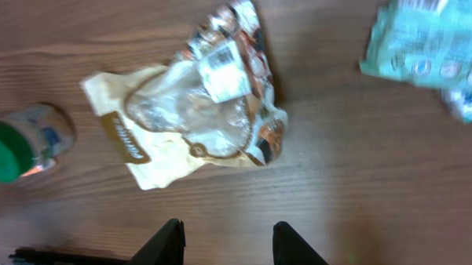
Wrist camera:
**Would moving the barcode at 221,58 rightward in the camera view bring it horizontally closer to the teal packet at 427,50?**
yes

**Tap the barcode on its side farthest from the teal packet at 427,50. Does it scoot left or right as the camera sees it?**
right

